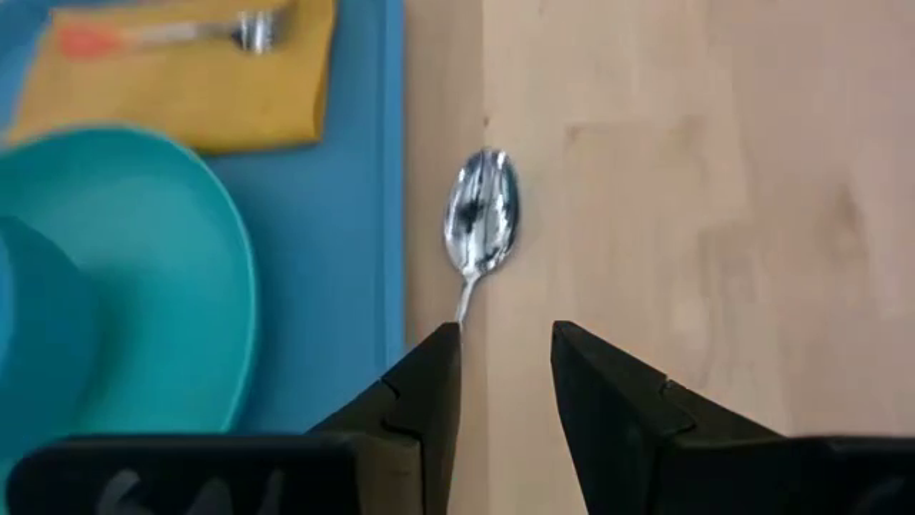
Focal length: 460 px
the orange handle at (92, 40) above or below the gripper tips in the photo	Above
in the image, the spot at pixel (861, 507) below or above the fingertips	Below
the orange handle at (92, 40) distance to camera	33.6 cm
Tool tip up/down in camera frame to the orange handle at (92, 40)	Up
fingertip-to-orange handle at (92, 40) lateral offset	28.1 cm to the left
